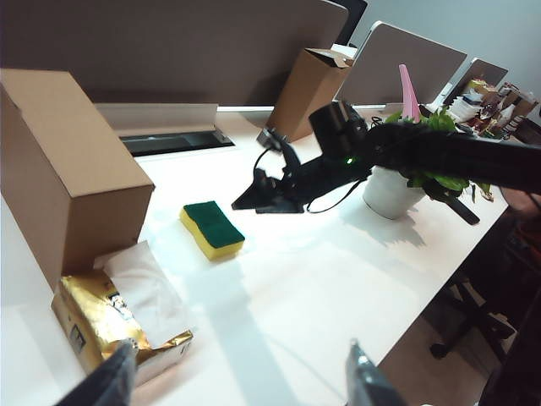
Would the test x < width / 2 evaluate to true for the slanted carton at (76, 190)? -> Yes
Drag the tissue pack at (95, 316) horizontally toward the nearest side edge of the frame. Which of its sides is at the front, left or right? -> Left
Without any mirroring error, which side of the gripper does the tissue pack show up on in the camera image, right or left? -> Left
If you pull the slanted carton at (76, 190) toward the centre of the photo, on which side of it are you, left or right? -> Right
